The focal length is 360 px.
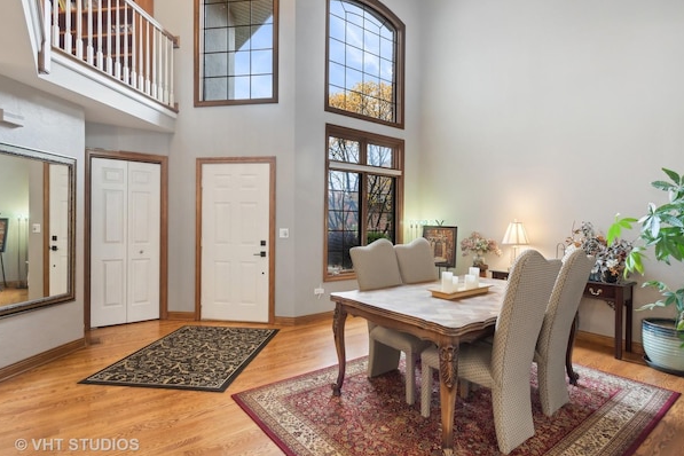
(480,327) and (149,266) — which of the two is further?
(149,266)

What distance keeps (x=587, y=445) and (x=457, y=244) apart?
10.6ft

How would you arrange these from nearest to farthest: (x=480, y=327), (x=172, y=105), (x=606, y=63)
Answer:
(x=480, y=327), (x=606, y=63), (x=172, y=105)

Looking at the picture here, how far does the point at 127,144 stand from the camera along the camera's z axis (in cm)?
437

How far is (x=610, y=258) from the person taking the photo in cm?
353

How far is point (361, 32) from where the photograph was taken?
5.27 meters

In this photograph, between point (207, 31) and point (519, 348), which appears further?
point (207, 31)

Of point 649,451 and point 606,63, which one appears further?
point 606,63

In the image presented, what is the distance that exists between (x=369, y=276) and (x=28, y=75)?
3.09m

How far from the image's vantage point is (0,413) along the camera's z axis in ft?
7.92

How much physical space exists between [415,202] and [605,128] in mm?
2558

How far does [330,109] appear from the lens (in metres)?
4.78

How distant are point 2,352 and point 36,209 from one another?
121cm

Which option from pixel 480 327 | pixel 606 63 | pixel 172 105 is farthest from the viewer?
pixel 172 105

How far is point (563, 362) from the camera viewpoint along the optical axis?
2.49 m

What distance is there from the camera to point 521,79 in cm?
447

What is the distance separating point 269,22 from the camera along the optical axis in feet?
15.1

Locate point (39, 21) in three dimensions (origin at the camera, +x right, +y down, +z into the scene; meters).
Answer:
(-2.10, -1.44, 2.52)

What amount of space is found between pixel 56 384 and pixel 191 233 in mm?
2124

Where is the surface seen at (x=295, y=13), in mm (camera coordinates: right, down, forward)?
(-571, -2613, 4409)

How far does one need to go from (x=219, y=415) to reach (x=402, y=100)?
479cm

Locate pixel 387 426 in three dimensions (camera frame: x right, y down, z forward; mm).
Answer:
(283, 1227, 2262)

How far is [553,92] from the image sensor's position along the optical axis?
4179 millimetres
